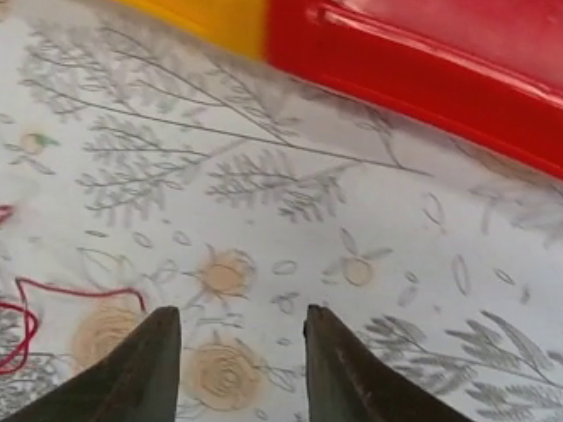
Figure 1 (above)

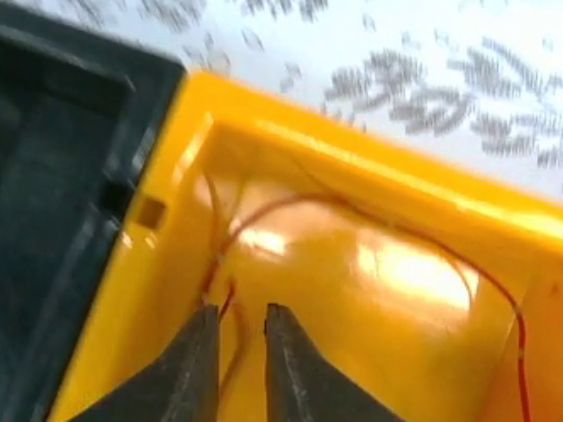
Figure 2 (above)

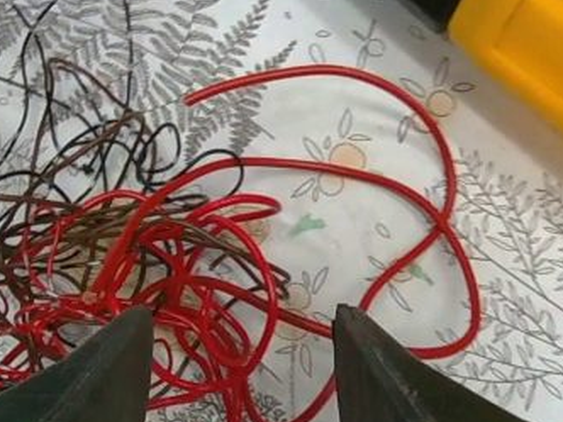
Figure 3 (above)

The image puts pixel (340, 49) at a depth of 10 in.
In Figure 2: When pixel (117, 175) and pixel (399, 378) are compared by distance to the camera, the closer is pixel (117, 175).
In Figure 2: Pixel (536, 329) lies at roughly 8 in from the camera.
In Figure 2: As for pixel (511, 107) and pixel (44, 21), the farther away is pixel (511, 107).
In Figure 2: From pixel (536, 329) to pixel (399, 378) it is 2 in.
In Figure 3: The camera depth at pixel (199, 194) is 10 in.
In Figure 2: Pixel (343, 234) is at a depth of 9 in.
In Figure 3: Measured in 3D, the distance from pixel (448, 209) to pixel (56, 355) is 6 in.
